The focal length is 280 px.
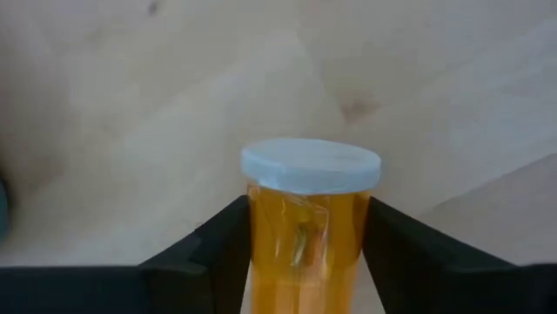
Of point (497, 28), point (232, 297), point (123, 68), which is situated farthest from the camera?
point (123, 68)

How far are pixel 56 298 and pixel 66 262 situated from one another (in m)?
0.140

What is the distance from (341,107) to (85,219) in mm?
134

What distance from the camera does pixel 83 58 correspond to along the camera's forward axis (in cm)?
12.7

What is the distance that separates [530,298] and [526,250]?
0.101m

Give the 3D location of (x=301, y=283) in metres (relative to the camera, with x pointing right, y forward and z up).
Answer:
(0.007, 0.092, -0.040)

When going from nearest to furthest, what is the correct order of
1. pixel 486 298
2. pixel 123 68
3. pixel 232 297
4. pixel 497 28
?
pixel 486 298 < pixel 232 297 < pixel 497 28 < pixel 123 68

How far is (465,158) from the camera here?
0.368 feet

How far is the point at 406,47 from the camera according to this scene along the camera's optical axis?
10.9 centimetres

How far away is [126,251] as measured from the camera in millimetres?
138

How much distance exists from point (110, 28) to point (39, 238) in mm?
112

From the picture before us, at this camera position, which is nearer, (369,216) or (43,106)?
(369,216)

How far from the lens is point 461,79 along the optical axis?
0.108 metres

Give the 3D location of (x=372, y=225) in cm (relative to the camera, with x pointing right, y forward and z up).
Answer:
(2.9, 9.0, -2.1)

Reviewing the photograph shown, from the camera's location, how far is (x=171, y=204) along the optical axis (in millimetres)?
132

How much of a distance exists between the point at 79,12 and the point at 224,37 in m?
0.067

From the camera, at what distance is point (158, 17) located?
0.392 ft

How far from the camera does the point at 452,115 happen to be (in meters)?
0.111

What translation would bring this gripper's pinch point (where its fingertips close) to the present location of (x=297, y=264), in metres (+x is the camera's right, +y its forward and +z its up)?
(-0.005, -0.018, -0.015)

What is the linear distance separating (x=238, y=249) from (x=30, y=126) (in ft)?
0.423

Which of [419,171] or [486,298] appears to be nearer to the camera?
[486,298]

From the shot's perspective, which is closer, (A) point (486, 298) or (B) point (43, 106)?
(A) point (486, 298)

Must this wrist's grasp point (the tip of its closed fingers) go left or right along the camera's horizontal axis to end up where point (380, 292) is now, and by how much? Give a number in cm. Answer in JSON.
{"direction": "right", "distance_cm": 2.1}

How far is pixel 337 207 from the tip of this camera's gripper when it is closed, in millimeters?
24

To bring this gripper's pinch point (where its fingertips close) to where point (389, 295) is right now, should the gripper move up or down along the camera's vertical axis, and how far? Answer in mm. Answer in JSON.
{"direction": "down", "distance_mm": 20}

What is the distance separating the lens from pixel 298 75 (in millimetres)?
116

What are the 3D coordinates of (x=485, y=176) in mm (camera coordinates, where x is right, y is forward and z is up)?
(82, 112, -7)
